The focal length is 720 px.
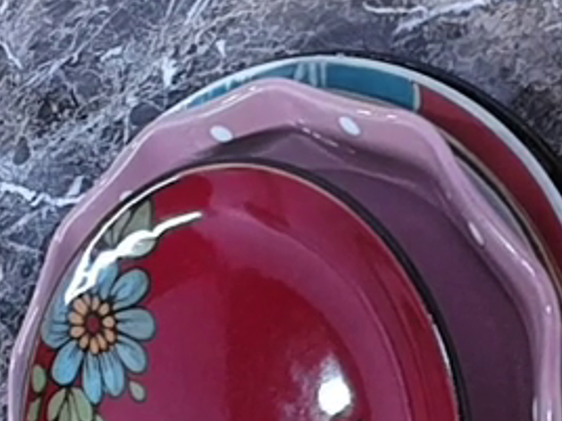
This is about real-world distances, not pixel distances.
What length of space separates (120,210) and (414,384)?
4.26 inches

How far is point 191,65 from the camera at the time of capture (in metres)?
0.305

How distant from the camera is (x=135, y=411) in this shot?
0.208 m

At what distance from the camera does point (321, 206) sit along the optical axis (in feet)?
0.550

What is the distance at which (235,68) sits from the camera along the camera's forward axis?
28.9cm

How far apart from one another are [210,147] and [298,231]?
4.8 cm

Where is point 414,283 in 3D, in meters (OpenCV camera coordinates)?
(0.028, 0.015, 0.147)

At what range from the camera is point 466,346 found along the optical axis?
0.459ft

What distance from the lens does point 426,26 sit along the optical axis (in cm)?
23.8

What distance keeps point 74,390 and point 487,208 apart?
0.147 metres

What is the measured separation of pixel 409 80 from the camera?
19.4 centimetres

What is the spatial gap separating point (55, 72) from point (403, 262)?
278 millimetres

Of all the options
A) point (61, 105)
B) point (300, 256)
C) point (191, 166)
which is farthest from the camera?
point (61, 105)

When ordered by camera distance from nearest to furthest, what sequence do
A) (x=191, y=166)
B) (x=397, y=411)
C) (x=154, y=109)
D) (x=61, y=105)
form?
(x=397, y=411)
(x=191, y=166)
(x=154, y=109)
(x=61, y=105)

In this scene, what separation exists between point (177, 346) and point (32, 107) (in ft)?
0.737

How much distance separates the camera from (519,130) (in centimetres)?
17.9

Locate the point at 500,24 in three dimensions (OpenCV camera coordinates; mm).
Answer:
(71, -61, 222)

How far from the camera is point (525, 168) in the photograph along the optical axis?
0.169 m

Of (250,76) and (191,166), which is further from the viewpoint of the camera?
(250,76)

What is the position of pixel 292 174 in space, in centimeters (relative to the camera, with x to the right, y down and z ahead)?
(0.3, -0.9, 17.3)

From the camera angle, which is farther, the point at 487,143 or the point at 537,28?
the point at 537,28

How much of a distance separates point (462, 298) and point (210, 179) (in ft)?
0.259

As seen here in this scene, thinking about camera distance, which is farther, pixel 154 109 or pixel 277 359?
pixel 154 109
